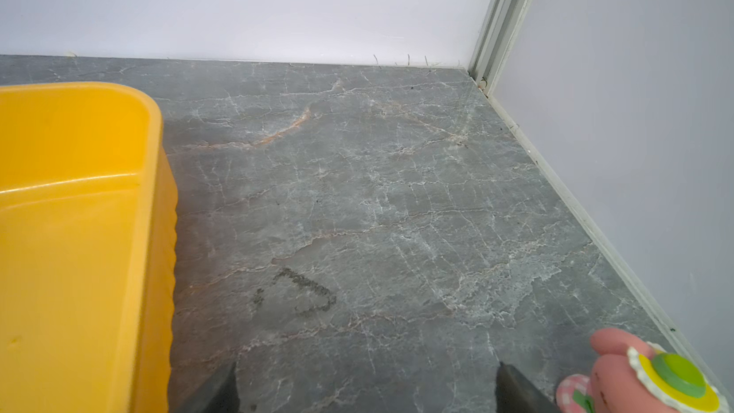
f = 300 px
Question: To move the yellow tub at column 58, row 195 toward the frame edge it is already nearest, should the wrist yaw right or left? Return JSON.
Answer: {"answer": "right"}

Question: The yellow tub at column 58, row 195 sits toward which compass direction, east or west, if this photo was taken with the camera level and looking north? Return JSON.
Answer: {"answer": "west"}

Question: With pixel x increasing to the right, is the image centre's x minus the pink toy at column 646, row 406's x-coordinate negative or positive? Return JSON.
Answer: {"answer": "negative"}

